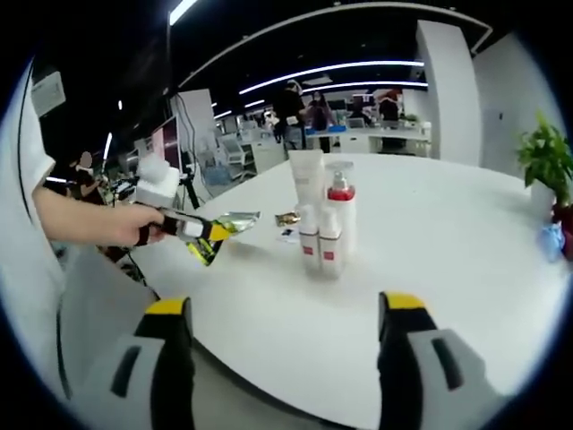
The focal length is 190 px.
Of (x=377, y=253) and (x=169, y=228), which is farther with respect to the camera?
(x=377, y=253)

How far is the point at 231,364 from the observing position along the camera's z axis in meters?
0.170

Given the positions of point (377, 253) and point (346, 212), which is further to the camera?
point (377, 253)

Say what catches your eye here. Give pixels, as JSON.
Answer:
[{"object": "forearm", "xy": [85, 219]}]

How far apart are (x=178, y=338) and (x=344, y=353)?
0.190 metres

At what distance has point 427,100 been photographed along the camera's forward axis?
3.327 metres

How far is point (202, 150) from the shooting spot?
4.060 m

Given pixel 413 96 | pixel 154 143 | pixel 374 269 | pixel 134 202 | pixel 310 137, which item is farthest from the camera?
pixel 413 96

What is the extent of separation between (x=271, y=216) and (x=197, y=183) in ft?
6.103

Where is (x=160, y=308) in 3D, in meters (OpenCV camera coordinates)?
(-0.069, 0.053, 0.078)

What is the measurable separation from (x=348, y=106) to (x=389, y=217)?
184.42 inches

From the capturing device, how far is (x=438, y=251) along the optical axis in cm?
26.2

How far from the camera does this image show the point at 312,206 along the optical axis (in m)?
0.255

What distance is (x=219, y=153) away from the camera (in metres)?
3.536

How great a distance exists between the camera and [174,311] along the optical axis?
0.258 ft

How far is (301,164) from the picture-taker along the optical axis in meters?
0.273

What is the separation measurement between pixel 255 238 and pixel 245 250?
0.140 feet

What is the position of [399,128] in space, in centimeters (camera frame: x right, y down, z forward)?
(208.5, -155.0, 269.1)
